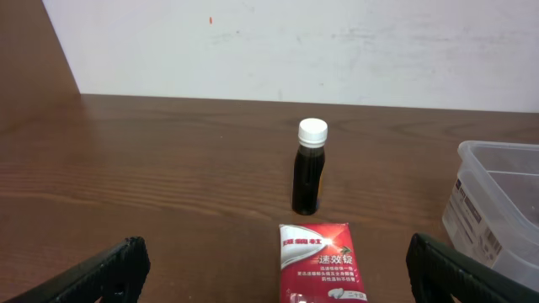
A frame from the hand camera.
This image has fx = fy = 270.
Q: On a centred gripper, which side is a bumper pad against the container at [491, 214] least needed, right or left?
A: left
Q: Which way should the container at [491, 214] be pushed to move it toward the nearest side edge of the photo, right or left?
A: right
